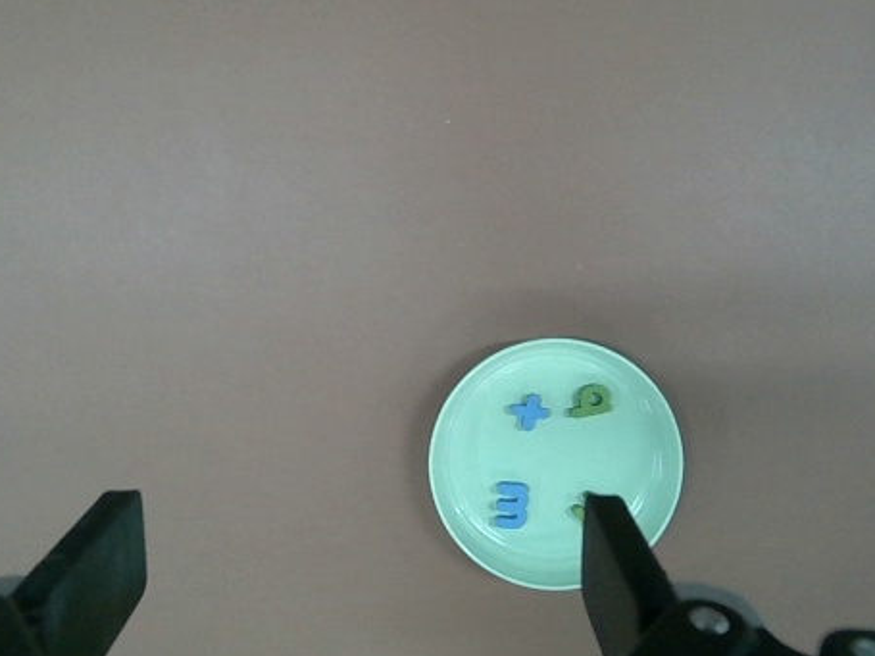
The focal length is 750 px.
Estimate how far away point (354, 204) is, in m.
0.618
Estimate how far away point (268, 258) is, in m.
0.619
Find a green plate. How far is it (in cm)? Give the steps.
Position in the image: (529, 433)
Endpoints: (445, 522), (662, 398)
Size in pixels = sqrt((662 - 445)^2 + (522 - 398)^2) = 250 px
Actual size: about 19.9 cm
Distance from the camera = focal length * actual size / size in pixels = 750 * 19.9 / 250 = 59.7 cm
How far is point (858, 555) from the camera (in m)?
0.612
